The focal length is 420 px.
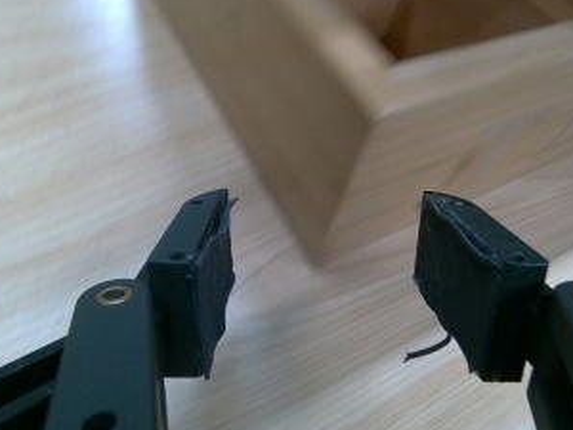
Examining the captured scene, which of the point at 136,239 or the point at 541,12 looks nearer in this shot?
the point at 136,239

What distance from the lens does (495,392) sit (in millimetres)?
136

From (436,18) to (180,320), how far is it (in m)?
0.225

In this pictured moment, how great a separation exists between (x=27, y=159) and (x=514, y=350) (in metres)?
0.173

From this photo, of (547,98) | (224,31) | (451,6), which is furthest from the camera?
(451,6)

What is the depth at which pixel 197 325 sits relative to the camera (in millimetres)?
74

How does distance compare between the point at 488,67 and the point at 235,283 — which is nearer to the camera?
the point at 488,67

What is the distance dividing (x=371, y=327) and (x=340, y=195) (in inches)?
2.09

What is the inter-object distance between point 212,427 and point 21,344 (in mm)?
64

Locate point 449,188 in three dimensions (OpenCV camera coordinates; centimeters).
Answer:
(6.1, -1.0, 15.4)

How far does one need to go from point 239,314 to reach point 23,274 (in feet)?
0.240

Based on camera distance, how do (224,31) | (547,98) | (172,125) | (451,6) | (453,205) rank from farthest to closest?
(451,6), (172,125), (224,31), (547,98), (453,205)

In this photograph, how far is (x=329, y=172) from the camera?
4.70 inches

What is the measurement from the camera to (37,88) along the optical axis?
18.1 centimetres

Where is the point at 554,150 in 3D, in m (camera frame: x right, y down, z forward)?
(0.118, -0.029, 0.182)

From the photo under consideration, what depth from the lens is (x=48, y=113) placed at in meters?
0.174

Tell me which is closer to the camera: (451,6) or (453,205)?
(453,205)

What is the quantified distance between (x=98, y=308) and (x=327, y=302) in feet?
0.305

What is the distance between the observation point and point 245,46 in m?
0.144

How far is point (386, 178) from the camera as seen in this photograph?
0.397 feet

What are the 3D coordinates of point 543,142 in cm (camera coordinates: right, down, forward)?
(10.2, -2.9, 16.4)

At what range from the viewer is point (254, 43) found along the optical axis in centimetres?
13.6

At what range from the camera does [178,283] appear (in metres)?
0.073
